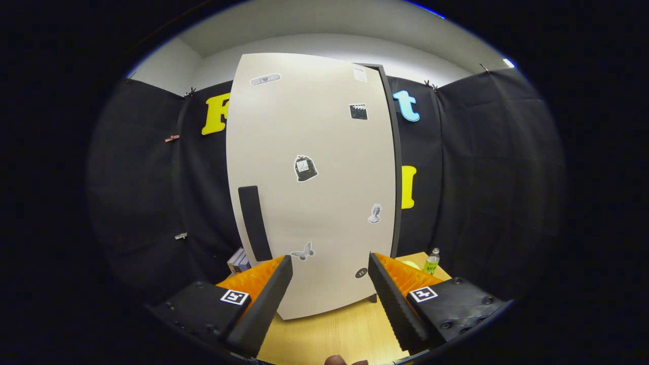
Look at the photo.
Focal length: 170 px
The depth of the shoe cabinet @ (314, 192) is 0.281 m.
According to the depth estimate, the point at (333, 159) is 0.285 m from the camera.
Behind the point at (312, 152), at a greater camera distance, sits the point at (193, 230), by 0.428 m.
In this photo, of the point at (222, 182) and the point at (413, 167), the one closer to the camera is the point at (222, 182).
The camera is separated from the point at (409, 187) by 0.872 m.
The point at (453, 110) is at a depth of 0.692 m.
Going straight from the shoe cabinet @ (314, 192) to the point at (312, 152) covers 0.077 m.
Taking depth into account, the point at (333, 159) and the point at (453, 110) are 0.998 m apart.
